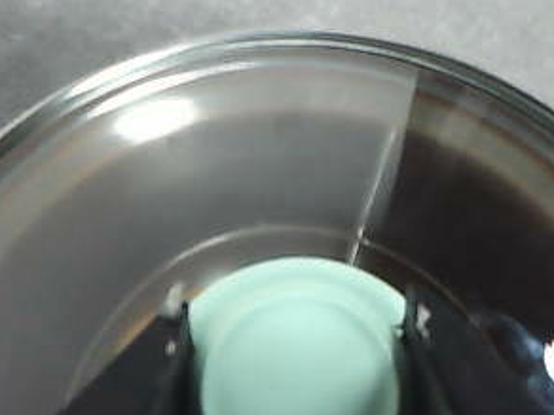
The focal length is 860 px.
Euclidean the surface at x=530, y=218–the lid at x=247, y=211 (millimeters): 60
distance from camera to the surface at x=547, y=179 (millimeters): 172
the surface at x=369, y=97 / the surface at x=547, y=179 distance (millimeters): 40
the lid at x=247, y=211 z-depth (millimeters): 190
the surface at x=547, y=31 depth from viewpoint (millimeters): 341
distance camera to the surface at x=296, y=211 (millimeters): 191
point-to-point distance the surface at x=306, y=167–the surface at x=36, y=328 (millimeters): 64
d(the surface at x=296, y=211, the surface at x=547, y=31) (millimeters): 197
